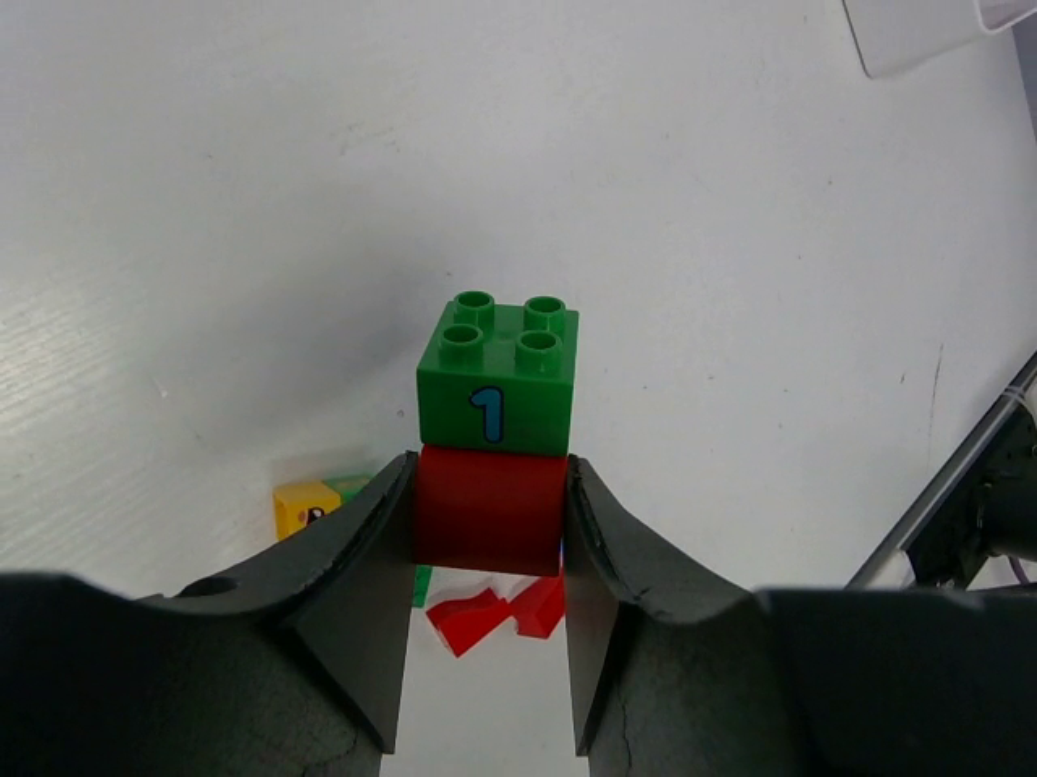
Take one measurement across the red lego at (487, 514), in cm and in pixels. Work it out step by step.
Actual span ≈ 2.5 cm
Edges: (482, 570), (493, 454)
Span in pixels = √((493 - 482)² + (570 - 454)²) = 117 px
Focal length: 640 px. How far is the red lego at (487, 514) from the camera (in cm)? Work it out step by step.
Distance from the camera = focal length · actual span / span in pixels = 640 · 2.5 / 117 = 13.7 cm
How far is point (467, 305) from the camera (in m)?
0.144
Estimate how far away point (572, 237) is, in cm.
31.1
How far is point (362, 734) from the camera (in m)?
0.090
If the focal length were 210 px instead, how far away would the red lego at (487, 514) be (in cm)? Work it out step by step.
Distance from the camera = focal length · actual span / span in pixels = 210 · 2.5 / 117 = 4.5 cm
